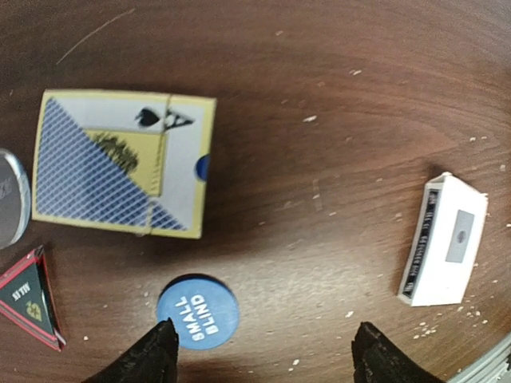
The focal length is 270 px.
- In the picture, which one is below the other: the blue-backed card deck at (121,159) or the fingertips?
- the fingertips
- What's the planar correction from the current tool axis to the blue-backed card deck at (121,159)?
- 6.5 cm left; 5.8 cm up
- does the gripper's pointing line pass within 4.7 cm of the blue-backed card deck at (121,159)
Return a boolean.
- false
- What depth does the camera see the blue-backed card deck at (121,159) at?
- 11.0 cm
